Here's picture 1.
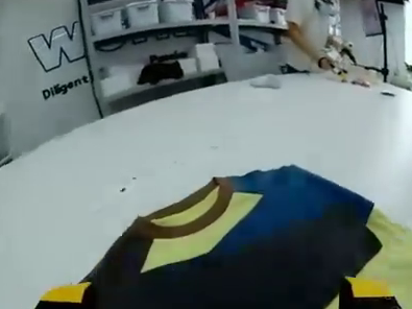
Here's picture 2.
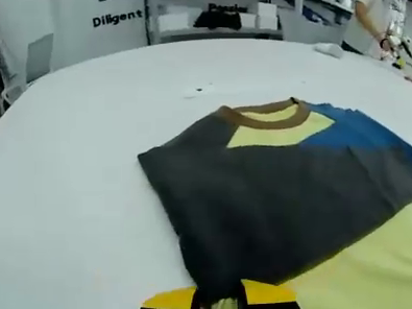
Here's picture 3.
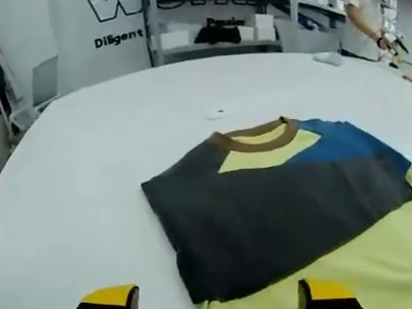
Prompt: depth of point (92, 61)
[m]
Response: 2.030

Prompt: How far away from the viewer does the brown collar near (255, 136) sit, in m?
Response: 0.301

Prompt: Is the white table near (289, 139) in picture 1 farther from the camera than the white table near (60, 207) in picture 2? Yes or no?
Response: yes

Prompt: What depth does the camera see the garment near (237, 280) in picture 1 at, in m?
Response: 0.171

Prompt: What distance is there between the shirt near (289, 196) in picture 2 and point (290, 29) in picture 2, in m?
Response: 1.644

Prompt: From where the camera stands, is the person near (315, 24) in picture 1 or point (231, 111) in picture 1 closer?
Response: point (231, 111) in picture 1

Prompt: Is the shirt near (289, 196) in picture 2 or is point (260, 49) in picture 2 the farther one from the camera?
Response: point (260, 49) in picture 2

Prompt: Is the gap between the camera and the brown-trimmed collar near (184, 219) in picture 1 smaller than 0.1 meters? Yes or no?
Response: no

